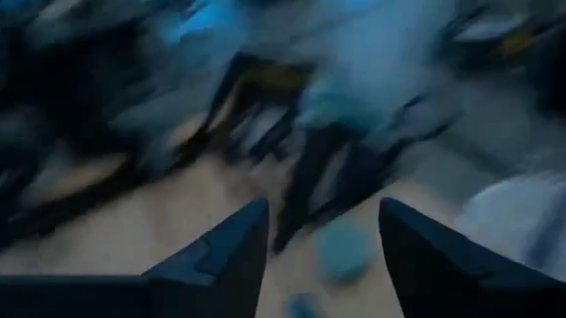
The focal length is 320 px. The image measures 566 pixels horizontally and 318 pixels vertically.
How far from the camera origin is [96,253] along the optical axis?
62.6cm

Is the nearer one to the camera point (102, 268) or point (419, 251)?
point (419, 251)

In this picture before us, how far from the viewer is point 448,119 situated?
1.845 meters

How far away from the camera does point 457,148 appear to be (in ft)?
5.460

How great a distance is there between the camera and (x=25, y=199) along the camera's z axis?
2.345 feet

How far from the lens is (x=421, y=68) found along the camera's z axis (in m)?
2.311

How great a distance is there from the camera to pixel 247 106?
0.585 metres

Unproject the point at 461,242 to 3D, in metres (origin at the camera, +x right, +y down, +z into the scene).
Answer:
(0.041, 0.019, 0.072)

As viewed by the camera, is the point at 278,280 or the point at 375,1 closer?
the point at 278,280

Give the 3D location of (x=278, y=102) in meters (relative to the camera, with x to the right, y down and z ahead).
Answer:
(-0.008, -0.106, 0.592)

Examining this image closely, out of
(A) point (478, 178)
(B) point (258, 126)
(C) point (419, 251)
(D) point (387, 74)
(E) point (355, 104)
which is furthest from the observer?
(D) point (387, 74)

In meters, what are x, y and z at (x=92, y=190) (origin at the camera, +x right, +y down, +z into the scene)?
(-0.444, 0.073, 0.745)

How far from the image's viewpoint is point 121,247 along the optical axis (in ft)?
2.059

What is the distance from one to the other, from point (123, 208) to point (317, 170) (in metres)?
0.525

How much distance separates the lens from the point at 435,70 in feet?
7.409

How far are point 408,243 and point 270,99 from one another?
20.57 inches

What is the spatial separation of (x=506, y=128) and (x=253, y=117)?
170.7 cm

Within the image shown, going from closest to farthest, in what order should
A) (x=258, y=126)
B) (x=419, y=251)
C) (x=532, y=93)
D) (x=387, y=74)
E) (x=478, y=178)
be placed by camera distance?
1. (x=419, y=251)
2. (x=258, y=126)
3. (x=478, y=178)
4. (x=532, y=93)
5. (x=387, y=74)

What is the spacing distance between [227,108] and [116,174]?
36.5 cm

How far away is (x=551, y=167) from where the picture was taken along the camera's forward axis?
1.470m

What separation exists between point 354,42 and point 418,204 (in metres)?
2.675

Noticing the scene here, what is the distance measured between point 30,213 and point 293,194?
65.5cm

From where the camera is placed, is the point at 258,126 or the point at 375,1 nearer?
the point at 258,126
